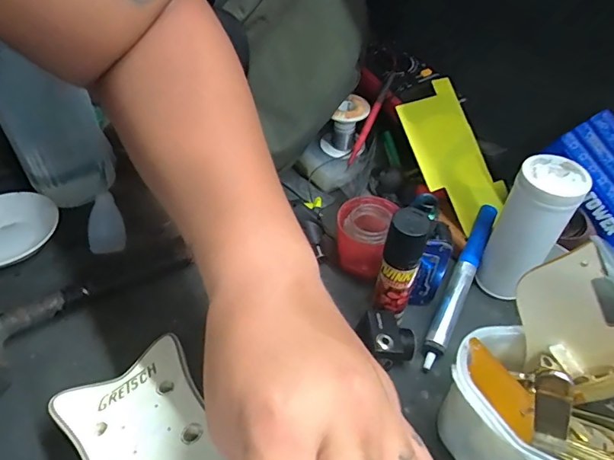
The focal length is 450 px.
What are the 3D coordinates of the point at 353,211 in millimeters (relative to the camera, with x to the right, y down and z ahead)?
(45, -18, 439)

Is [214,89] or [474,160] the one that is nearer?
[214,89]

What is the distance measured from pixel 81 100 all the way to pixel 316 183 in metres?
0.269

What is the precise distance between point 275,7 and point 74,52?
240mm

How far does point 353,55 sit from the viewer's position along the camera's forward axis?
0.466m

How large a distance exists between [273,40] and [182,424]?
0.366 m

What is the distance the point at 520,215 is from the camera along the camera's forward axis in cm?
35.6

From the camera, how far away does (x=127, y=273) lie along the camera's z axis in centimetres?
44.0

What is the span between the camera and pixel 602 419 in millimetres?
238

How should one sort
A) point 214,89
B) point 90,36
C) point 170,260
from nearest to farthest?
point 90,36
point 214,89
point 170,260

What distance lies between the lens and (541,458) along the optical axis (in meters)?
0.236

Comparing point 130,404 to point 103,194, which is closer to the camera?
point 130,404

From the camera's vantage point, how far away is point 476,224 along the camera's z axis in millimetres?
448

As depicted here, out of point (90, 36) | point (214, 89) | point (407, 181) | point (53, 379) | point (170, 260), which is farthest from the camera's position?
point (407, 181)

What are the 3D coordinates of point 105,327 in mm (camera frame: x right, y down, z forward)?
(-177, 85, 392)

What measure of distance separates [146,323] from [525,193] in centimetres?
33.2

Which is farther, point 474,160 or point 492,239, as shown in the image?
point 474,160

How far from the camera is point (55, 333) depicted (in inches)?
15.25

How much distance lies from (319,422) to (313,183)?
1.256 ft

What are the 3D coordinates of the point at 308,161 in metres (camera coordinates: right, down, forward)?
(0.002, -0.083, 0.537)

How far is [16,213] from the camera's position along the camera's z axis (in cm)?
47.1

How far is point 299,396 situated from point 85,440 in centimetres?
19.0

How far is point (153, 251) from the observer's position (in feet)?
1.487
